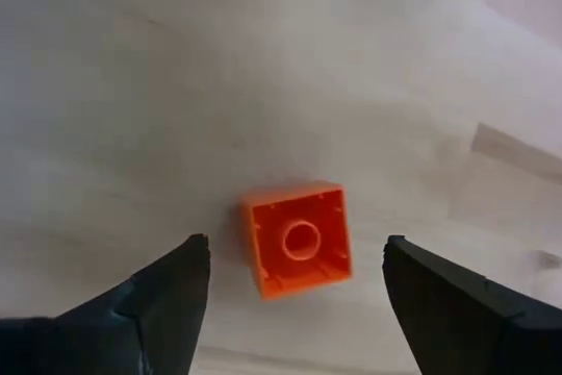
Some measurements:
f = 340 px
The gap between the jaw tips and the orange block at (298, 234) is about 0.5 centimeters.
